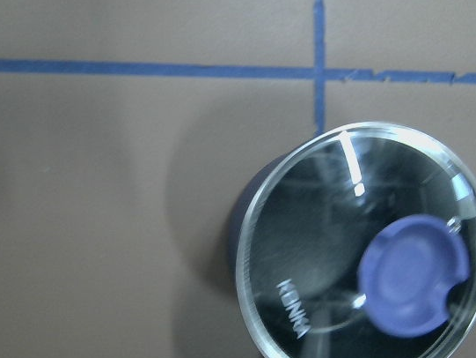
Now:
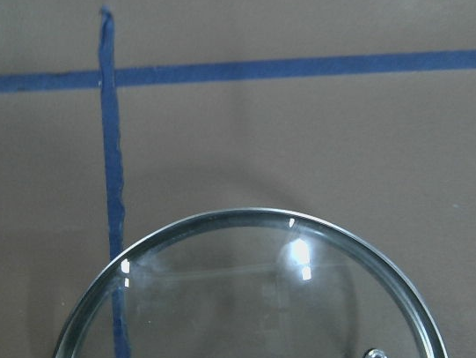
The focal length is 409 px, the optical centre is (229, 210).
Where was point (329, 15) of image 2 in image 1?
out of view
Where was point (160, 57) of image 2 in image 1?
out of view
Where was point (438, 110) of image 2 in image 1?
[30, 102]
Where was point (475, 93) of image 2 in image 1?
[58, 92]
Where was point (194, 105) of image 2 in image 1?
out of view
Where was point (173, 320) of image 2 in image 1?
out of view
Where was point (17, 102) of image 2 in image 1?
out of view
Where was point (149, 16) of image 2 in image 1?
out of view
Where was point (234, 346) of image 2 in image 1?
out of view
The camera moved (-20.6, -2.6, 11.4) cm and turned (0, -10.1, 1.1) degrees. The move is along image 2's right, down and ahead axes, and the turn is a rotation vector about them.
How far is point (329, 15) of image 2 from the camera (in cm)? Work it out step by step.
In image 1: out of view, so can't triangulate
Depth by eye ~ 21.6 cm
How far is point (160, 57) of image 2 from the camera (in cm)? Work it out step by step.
In image 1: out of view, so can't triangulate
Depth by eye ~ 21.8 cm
